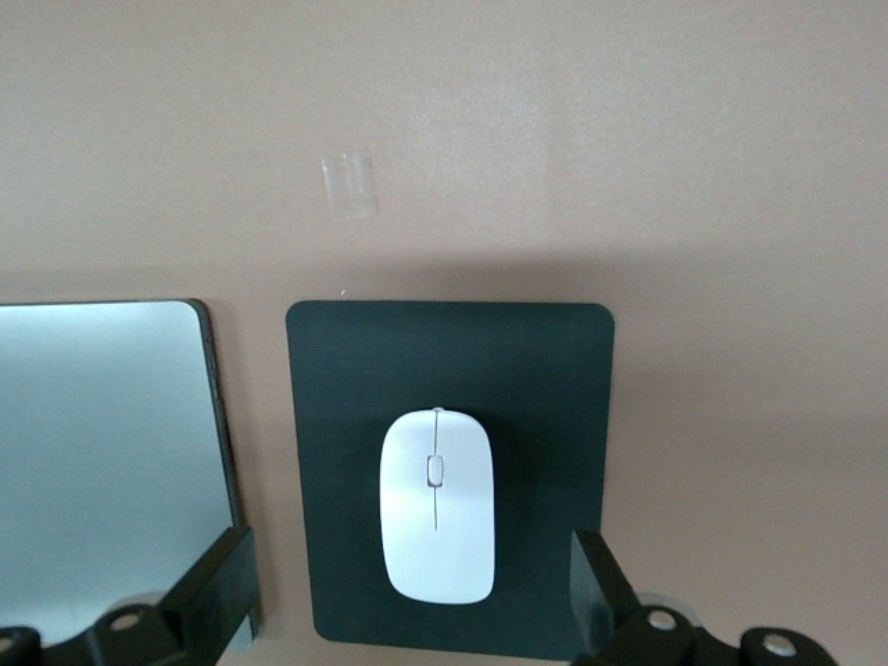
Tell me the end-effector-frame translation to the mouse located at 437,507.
5 mm to the right, 30 mm down and 100 mm forward
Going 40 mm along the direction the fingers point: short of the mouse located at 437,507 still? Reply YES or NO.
YES
